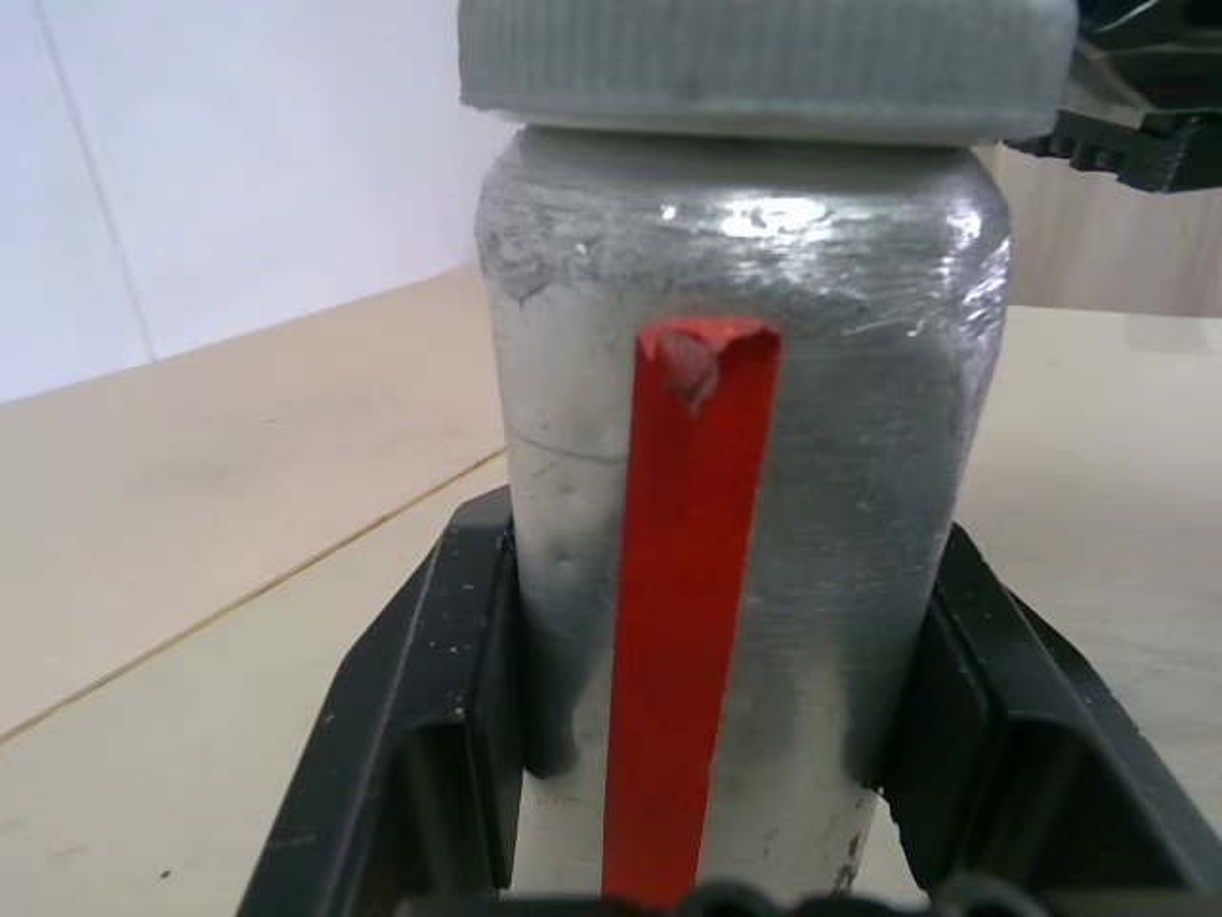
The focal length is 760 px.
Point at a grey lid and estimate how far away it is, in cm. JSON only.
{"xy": [881, 71], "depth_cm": 5.2}
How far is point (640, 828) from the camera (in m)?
0.07
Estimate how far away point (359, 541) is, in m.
0.33
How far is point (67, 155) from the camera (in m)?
0.56
